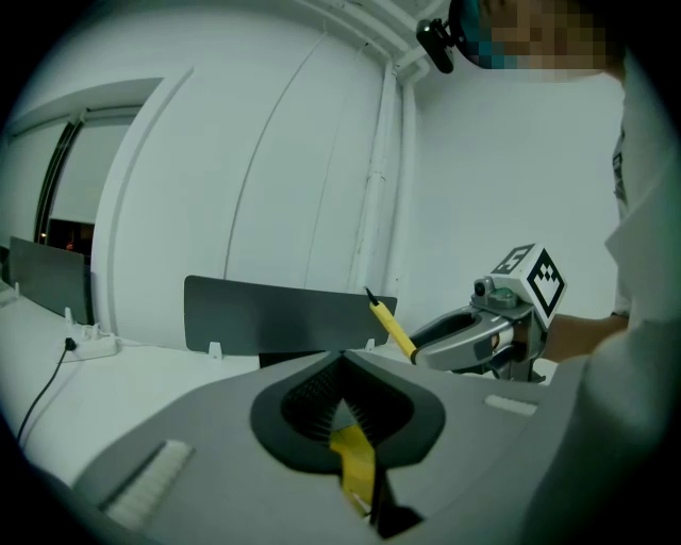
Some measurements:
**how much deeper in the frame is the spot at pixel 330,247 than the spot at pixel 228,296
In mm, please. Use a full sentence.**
The difference in camera distance, the spot at pixel 330,247 minus the spot at pixel 228,296, is 282 millimetres.

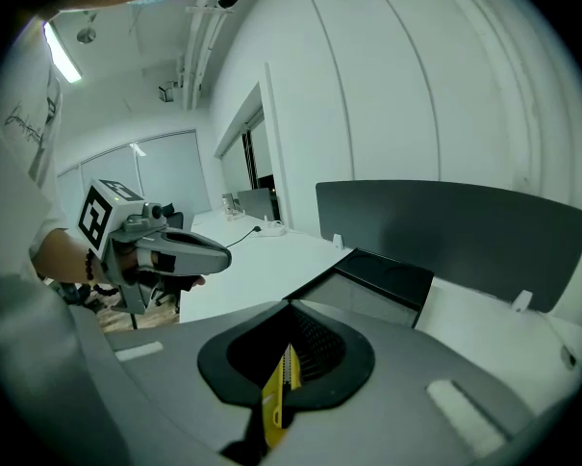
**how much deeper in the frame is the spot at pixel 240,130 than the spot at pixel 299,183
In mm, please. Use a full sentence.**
The difference in camera distance, the spot at pixel 240,130 minus the spot at pixel 299,183, is 702 millimetres.

